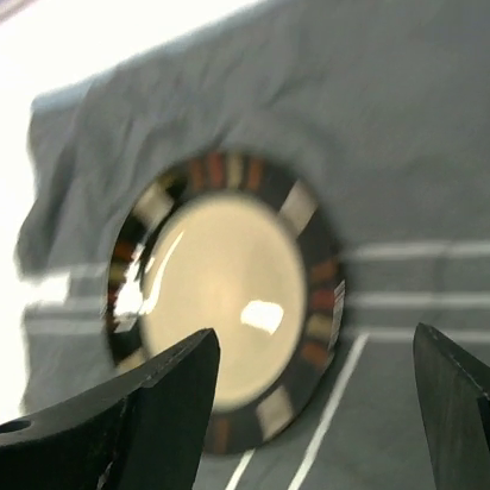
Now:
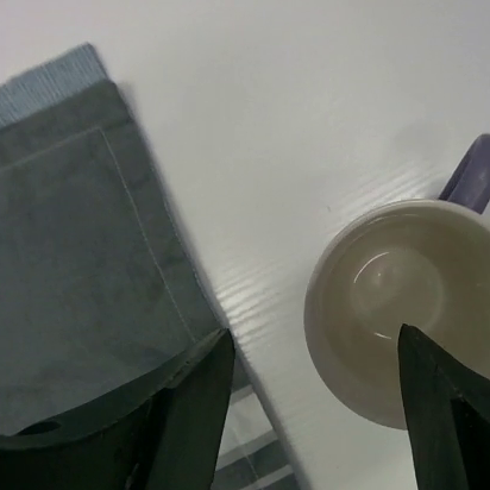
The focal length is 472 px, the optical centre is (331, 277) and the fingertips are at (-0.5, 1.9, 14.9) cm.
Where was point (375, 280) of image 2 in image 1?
out of view
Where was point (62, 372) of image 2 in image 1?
[428, 166]
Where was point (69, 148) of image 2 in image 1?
out of view
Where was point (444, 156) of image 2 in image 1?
out of view
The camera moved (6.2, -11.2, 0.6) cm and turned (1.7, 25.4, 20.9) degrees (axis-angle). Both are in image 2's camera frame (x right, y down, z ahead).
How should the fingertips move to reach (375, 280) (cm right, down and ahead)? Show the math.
In image 1: out of view, so can't triangulate
Depth ≈ 24.4 cm
Right of the camera = (x - centre x) * depth / focal length = (375 - 331) * 24.4 / 472 = 2.3 cm
Down from the camera = (y - centre y) * depth / focal length = (280 - 277) * 24.4 / 472 = 0.2 cm
Offset = (right, down, depth) - fingertips = (2.3, 0.2, 24.4) - (-0.5, 1.9, 14.9) = (2.8, -1.7, 9.5) cm
Would the fingertips close on that exact spot? no
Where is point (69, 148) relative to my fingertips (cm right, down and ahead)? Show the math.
In image 1: out of view, so can't triangulate
Depth ≈ 27.3 cm
Right of the camera ≈ -15.4 cm
Down from the camera ≈ -7.6 cm
Offset = (right, down, depth) - fingertips = (-15.4, -7.6, 27.3) - (-0.5, 1.9, 14.9) = (-14.9, -9.5, 12.4) cm
Would the fingertips close on that exact spot? no
